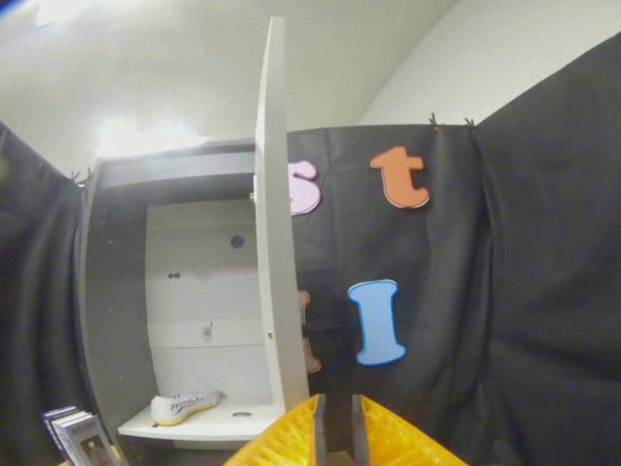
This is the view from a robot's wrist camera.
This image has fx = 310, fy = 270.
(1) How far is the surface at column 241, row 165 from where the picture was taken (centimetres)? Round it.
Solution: 60
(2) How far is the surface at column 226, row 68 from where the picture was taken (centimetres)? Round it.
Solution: 179
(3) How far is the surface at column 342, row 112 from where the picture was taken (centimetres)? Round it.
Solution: 261
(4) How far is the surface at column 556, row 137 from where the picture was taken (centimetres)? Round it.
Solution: 61
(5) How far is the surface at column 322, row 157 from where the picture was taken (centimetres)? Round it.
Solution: 111
